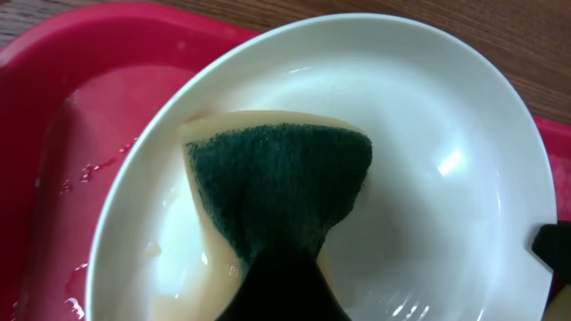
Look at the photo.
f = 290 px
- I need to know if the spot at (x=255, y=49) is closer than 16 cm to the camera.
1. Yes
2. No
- 1
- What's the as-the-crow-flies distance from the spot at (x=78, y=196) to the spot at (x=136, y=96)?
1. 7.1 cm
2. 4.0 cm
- 2
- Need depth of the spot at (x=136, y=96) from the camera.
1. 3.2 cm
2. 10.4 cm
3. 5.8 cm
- 2
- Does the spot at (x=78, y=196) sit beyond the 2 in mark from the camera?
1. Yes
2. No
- 1
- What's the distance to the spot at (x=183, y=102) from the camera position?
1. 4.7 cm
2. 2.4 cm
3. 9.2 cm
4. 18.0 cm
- 3
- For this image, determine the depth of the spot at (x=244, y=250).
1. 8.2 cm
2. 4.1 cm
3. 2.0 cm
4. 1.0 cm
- 1
